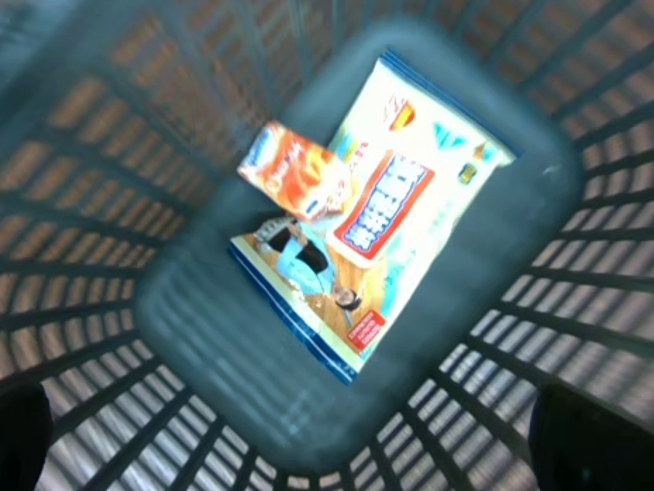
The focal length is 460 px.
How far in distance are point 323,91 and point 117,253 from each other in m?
0.217

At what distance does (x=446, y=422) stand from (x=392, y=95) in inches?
10.34

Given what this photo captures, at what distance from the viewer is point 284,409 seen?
0.385 metres

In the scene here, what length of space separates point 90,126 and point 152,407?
0.658ft

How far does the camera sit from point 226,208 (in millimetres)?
392

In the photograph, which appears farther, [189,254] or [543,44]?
[189,254]

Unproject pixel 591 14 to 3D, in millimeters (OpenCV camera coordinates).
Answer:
(155, -136, 285)

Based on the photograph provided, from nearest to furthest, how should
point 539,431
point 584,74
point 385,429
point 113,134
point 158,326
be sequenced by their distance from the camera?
point 539,431, point 113,134, point 584,74, point 385,429, point 158,326

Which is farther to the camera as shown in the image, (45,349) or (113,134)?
(45,349)

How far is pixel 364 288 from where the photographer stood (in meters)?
0.389

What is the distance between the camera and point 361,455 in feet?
1.188

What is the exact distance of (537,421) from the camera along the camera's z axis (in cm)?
9.1

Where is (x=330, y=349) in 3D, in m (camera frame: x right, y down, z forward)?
(0.002, 0.087, 0.387)

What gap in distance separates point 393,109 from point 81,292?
0.288 meters

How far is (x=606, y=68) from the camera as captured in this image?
31.0 cm

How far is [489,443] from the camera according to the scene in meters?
0.260

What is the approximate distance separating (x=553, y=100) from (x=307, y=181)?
0.197 metres

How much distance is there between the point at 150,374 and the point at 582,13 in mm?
380

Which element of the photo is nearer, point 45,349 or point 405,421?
point 45,349

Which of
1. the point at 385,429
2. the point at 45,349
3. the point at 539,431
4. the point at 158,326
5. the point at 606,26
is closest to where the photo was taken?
the point at 539,431

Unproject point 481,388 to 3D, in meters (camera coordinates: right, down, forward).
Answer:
(0.099, 0.093, 0.306)

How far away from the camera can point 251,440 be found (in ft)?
1.245

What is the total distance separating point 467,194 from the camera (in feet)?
1.304
